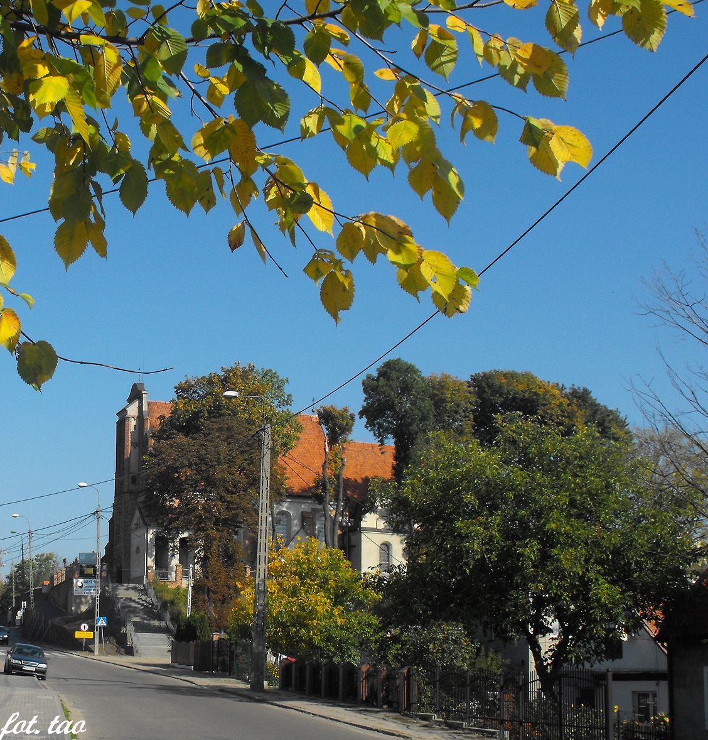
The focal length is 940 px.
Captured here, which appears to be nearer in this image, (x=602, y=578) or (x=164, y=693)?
(x=602, y=578)

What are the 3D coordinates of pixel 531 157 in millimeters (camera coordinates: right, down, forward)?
(712, -848, 3750)

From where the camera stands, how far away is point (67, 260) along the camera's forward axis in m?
3.90

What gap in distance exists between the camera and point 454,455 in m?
24.9

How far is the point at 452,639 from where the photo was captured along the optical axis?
30.4 metres

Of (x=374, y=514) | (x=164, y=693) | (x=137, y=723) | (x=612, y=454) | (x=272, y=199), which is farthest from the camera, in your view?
(x=374, y=514)

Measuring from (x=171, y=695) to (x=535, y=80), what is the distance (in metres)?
26.7

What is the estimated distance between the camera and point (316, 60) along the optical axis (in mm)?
3910

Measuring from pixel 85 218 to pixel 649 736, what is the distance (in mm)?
20285

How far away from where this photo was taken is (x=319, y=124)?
13.8 feet

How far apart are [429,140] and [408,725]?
67.2 ft

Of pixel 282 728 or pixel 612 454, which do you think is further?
pixel 612 454

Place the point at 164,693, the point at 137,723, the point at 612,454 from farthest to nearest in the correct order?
the point at 164,693
the point at 612,454
the point at 137,723

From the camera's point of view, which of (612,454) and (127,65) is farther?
(612,454)

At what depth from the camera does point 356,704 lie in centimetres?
2691

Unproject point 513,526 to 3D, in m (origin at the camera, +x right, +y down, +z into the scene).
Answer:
(3.85, 3.76, 22.67)

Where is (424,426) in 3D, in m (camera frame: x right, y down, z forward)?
(4.23, 3.37, 56.29)

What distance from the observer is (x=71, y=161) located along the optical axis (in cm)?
397

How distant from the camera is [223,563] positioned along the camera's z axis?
53146 millimetres

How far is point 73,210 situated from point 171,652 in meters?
49.7

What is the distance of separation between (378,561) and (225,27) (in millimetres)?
61310

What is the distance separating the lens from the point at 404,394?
57515 millimetres

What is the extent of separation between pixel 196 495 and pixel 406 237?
5216cm
